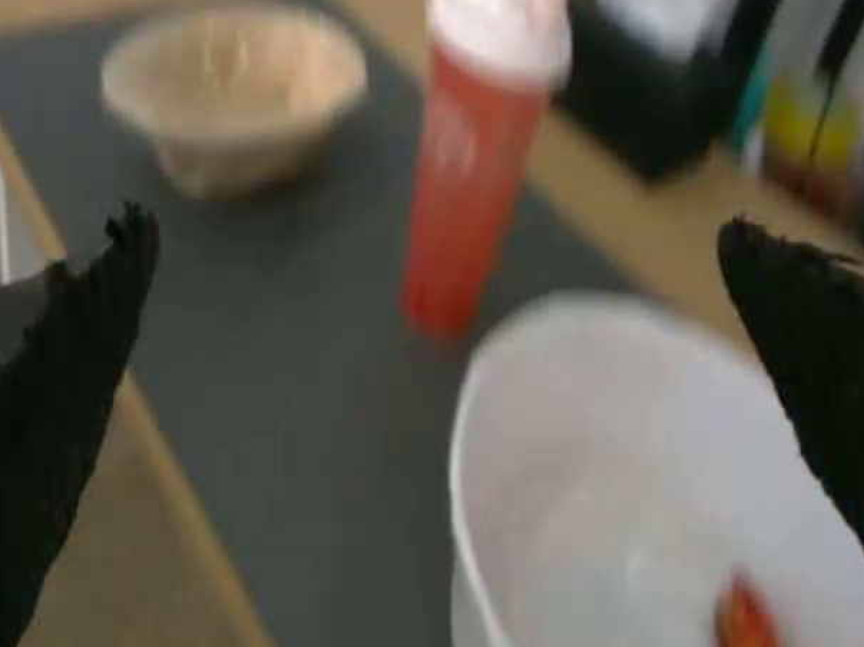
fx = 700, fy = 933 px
In this photo, of the bowl at [238, 90] and the cup at [496, 19], the more distant one is the bowl.
Judging from the image, the bowl at [238, 90] is about 8.0in long.
The estimated distance from the cup at [496, 19] to the bowl at [238, 90] is 11.4in.
